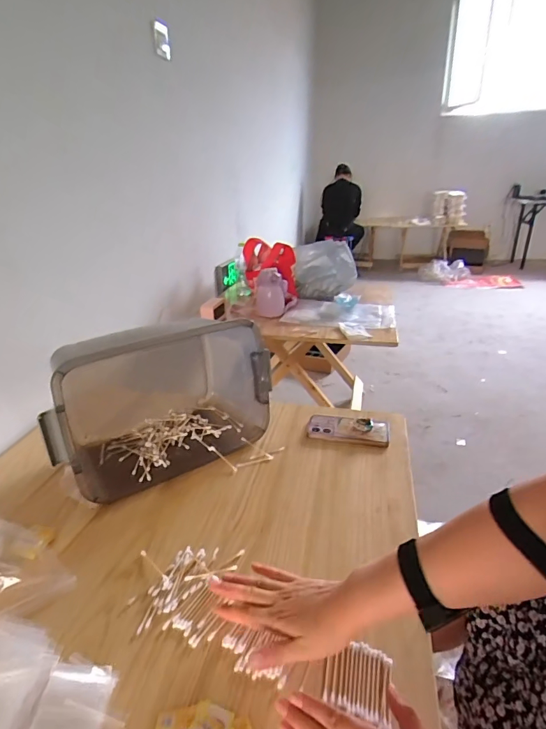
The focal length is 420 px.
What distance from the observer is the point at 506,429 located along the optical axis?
1.893 m

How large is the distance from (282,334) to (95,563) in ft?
3.455

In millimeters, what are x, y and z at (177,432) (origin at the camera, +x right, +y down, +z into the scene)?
(-193, 137, 852)

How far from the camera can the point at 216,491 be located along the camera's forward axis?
0.737 meters

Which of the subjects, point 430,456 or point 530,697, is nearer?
point 530,697

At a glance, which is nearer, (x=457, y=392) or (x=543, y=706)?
(x=543, y=706)

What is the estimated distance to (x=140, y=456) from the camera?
2.604 feet

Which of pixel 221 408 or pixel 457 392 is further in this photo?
pixel 457 392

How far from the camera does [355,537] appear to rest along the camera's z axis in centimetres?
62.9

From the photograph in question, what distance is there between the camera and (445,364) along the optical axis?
2.545 metres

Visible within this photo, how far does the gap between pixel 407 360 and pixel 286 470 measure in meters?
1.969

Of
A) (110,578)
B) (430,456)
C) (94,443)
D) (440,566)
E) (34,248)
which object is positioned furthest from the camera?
(34,248)

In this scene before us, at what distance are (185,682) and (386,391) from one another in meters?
1.912

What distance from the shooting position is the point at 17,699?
435mm

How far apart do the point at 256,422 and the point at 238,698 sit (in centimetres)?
48.0

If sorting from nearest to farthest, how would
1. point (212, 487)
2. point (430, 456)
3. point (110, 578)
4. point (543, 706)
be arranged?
point (543, 706) → point (110, 578) → point (212, 487) → point (430, 456)

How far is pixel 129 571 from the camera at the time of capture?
0.581 m

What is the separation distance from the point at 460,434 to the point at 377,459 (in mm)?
1231

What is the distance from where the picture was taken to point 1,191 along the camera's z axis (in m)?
1.808

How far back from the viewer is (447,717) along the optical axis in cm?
82.7

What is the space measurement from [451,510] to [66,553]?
46.91 inches

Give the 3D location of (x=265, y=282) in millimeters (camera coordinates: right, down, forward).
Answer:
(-31, -320, 1655)

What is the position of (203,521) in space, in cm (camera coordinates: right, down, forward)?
(-11.0, 24.7, 66.6)
